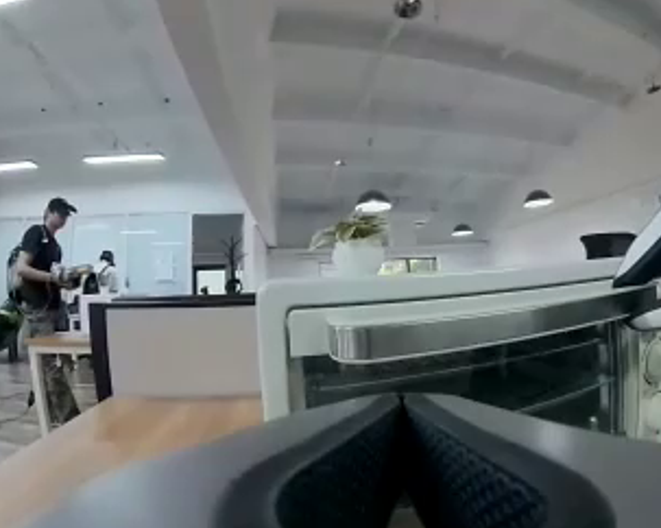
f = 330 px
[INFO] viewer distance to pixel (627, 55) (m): 2.55
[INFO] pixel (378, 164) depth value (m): 5.45
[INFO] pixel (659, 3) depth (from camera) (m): 1.65
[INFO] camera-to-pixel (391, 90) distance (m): 3.83
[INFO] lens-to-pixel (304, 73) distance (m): 3.54
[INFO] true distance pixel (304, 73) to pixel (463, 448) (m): 4.16
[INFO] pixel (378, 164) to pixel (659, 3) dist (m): 4.57
